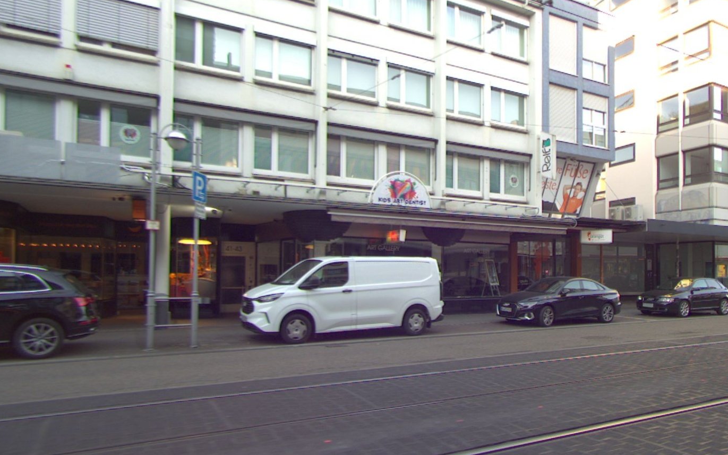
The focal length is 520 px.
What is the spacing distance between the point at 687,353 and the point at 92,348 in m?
11.1

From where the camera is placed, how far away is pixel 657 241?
95.1ft

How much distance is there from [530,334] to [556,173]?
39.1 ft

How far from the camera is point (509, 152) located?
2043 cm

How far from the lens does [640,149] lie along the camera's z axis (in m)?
30.0

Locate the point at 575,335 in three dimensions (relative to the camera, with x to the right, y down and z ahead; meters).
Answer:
(5.10, 2.49, 11.99)

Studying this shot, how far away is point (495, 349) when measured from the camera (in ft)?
32.9

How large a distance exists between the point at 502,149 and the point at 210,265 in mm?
11777

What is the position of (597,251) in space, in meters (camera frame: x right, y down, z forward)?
(10.64, 1.02, 22.85)

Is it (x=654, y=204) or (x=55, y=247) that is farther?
(x=654, y=204)

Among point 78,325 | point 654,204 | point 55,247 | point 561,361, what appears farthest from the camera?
point 654,204

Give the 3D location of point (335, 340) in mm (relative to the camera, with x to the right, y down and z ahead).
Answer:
(-625, 2511, 12133)

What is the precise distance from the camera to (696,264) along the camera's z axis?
95.1 ft

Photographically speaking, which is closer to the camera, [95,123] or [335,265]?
[335,265]

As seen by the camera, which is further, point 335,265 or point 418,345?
point 335,265

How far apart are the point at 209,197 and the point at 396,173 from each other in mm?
5602

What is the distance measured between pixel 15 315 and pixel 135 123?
6.69 meters

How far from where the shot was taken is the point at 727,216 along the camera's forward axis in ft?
86.6

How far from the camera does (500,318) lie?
1620 cm

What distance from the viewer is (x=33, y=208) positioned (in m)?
17.5

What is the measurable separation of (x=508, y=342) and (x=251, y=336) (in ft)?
19.4

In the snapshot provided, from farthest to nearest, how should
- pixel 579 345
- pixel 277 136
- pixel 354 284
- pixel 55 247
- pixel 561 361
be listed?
pixel 55 247 → pixel 277 136 → pixel 354 284 → pixel 579 345 → pixel 561 361

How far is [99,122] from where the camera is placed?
1498 cm
